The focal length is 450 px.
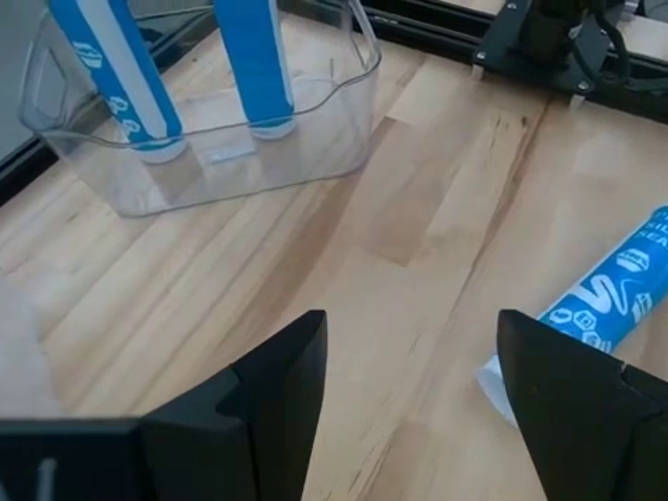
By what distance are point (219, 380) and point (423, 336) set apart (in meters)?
0.267

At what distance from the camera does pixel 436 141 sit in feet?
1.406

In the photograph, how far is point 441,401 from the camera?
0.296 meters

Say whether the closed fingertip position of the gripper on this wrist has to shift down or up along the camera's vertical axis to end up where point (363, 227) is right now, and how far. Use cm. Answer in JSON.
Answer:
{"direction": "up", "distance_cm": 3.9}

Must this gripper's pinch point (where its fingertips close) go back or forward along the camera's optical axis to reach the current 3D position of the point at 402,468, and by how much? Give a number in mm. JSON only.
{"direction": "forward", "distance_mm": 167}

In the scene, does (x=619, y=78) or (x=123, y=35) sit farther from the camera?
(x=619, y=78)

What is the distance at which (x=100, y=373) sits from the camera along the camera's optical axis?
1.067 feet

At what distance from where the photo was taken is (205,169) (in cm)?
35.9

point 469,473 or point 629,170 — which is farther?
point 629,170

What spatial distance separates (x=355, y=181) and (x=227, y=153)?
0.380 ft

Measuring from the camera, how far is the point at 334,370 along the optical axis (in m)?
0.313

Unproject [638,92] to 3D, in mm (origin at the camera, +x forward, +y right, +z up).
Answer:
(417, 300, 156)

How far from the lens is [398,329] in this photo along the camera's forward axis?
0.326 meters

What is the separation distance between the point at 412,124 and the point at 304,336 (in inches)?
15.37

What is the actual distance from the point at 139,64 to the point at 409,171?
0.234 metres

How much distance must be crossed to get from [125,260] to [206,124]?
0.163m

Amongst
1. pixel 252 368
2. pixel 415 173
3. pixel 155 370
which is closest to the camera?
pixel 252 368

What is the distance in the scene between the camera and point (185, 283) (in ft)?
1.185

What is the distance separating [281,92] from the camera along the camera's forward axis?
405mm

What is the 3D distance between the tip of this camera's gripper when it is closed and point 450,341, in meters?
0.224

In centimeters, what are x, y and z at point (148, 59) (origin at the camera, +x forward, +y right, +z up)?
(36.2, -14.3, 14.8)

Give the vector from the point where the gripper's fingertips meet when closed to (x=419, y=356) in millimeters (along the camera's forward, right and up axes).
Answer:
(205, 41, -55)

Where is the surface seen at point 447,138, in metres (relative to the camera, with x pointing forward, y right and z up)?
(0.429, 0.110, 0.108)

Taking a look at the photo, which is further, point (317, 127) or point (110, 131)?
point (110, 131)

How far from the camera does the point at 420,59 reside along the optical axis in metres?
0.501

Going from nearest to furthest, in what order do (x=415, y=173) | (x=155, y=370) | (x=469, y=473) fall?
(x=469, y=473)
(x=155, y=370)
(x=415, y=173)

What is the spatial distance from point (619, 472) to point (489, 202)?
34.7 cm
